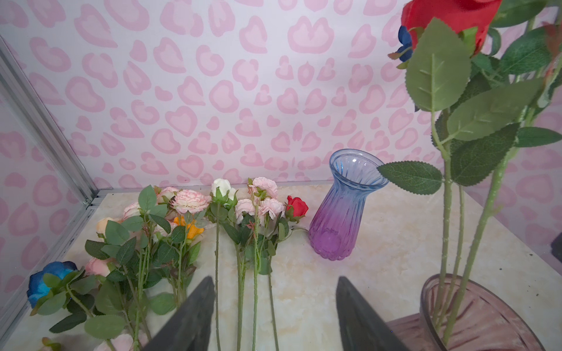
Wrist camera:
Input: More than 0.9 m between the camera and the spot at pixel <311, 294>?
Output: Nope
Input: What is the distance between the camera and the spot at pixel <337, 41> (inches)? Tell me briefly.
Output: The depth of the spot at pixel <337, 41> is 17.2 in.
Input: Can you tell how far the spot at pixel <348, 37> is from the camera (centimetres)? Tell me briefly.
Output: Seen from the camera, the spot at pixel <348, 37> lies at a depth of 43.4 cm.
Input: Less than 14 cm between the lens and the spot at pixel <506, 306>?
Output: Nope
